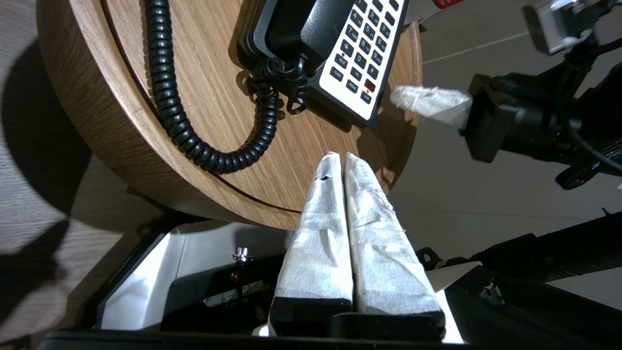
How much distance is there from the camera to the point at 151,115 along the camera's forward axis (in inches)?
8.37

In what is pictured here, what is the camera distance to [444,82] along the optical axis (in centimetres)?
105.9

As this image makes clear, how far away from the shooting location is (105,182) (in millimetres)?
811

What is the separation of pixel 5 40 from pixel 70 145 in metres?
0.241

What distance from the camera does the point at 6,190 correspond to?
684mm

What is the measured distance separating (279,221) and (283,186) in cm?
3.3

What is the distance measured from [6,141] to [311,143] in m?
0.758

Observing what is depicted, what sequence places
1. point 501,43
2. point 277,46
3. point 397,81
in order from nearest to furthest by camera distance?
point 277,46 → point 397,81 → point 501,43

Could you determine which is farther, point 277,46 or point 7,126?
point 7,126

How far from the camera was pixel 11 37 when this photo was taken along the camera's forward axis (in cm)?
67.4

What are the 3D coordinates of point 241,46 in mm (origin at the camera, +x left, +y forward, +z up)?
(57, 242, 103)

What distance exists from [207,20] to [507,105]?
0.824 feet

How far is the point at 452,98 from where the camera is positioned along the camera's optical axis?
1.007ft

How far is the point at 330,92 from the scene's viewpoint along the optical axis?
0.286m

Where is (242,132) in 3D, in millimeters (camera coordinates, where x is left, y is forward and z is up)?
(61, 268, 40)

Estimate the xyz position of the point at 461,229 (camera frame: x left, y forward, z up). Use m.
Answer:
(-0.473, 1.023, -0.159)

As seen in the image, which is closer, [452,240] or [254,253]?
[254,253]

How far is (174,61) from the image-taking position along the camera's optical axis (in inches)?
8.37

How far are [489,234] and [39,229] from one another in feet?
3.933

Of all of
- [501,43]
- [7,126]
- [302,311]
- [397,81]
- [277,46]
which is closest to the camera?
[302,311]

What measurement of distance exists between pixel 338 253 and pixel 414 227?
1129mm

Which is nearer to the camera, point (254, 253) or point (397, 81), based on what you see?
point (397, 81)

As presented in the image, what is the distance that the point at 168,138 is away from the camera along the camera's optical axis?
0.219m
